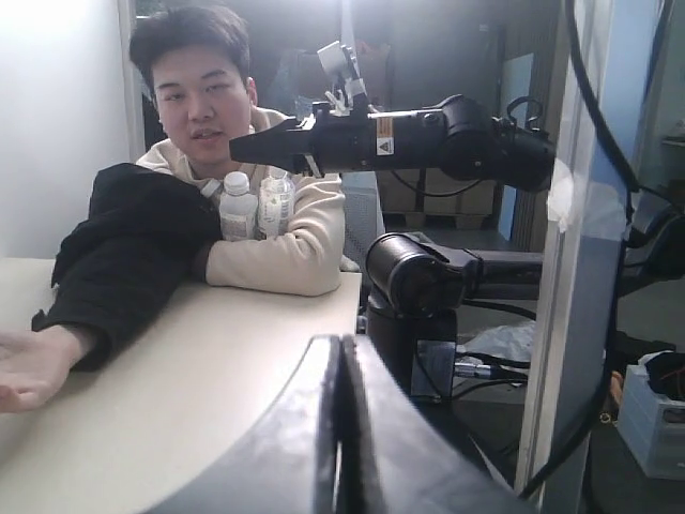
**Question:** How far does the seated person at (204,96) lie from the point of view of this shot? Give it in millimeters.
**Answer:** 794 millimeters

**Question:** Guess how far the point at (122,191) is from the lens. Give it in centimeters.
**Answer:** 88.0 centimeters

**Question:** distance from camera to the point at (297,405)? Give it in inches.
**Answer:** 3.3 inches

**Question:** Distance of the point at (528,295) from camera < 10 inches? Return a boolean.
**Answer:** false

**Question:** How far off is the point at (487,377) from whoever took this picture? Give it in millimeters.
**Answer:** 553 millimeters

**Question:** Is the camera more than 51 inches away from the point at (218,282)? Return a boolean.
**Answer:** false

